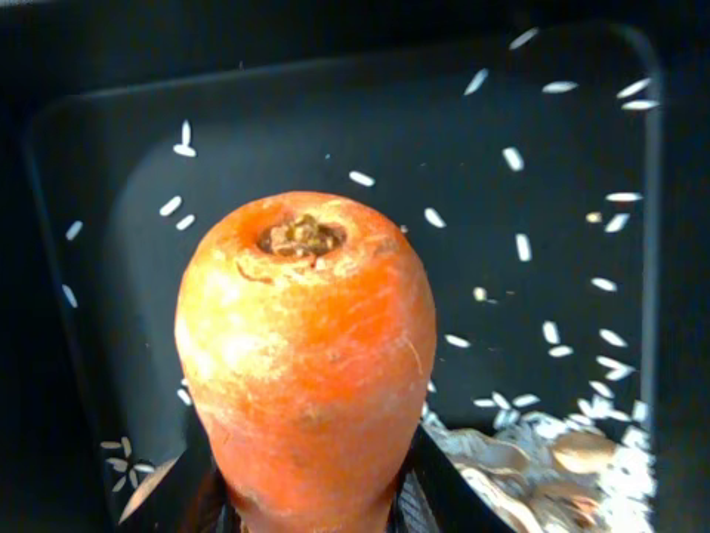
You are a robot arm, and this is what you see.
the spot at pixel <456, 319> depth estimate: 5.5in
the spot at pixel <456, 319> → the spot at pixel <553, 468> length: 2.1in
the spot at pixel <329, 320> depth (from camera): 2.4in
